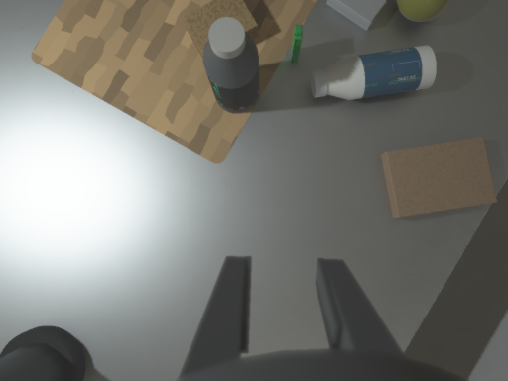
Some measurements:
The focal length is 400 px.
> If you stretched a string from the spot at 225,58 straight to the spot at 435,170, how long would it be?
25.8 cm
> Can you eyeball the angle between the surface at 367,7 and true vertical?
90°
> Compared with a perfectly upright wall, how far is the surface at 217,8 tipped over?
90°
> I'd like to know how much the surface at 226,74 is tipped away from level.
65°
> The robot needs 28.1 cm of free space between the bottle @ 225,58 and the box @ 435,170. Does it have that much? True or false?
false
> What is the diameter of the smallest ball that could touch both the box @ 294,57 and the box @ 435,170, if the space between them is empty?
14.5 cm
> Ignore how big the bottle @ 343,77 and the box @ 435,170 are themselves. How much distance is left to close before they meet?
6.3 cm
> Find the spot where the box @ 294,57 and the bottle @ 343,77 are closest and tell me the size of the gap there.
2.3 cm
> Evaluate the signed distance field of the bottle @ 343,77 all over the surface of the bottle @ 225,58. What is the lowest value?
5.8 cm
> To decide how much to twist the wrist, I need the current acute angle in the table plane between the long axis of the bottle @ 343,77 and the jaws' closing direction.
10°
